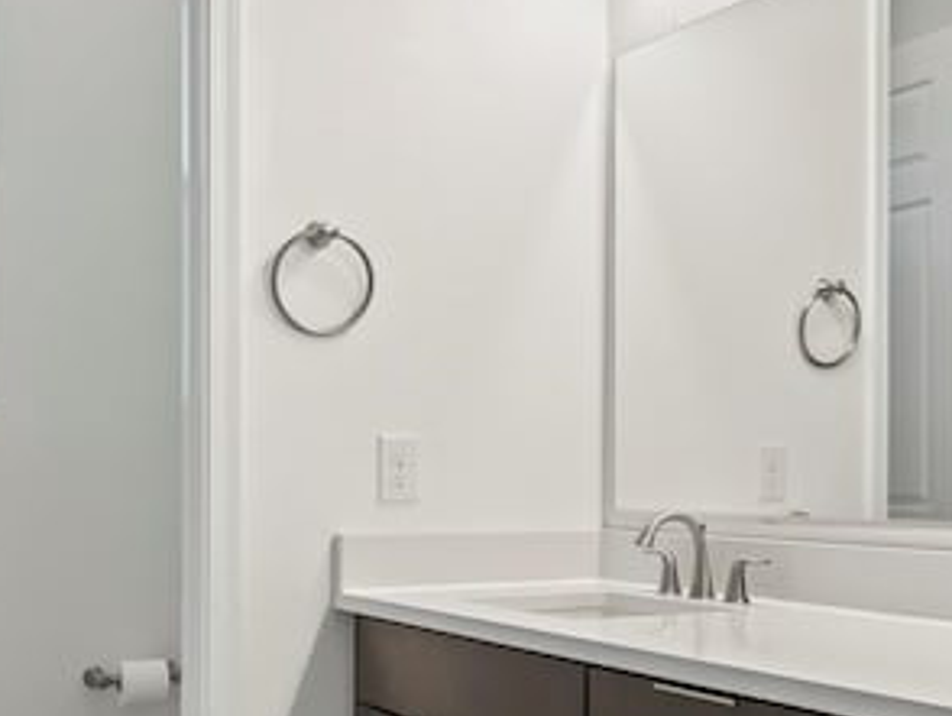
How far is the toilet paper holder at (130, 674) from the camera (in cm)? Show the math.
Endpoints: (81, 677), (181, 674)
Real size ≈ 21.8 cm
Size in pixels = √((181 - 81)² + (677 - 674)²) = 100 px
Focal length ≈ 1440 px
Distance = focal length · real size / size in pixels = 1440 · 21.8 / 100 = 313.9 cm
